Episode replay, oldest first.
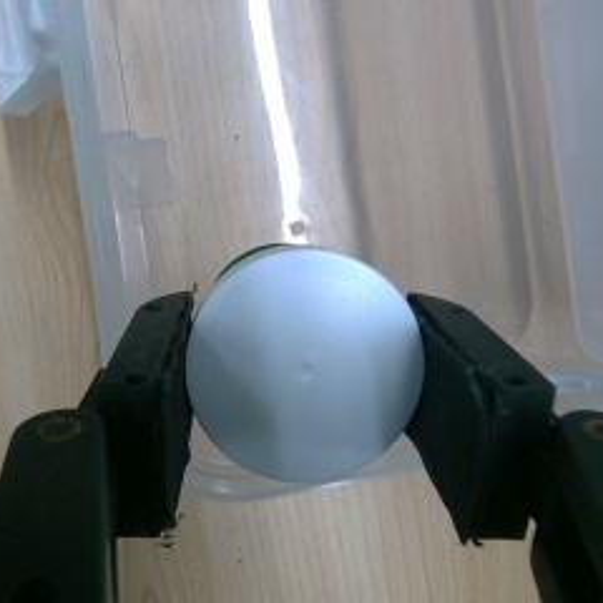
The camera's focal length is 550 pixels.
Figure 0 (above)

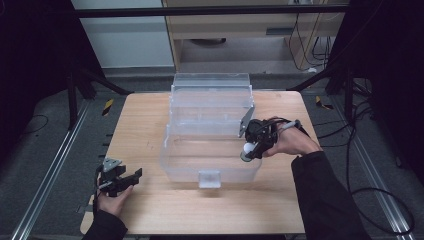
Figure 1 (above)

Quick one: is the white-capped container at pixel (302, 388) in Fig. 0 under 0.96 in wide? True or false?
False

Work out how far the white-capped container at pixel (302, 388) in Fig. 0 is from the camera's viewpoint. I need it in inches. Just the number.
3.5

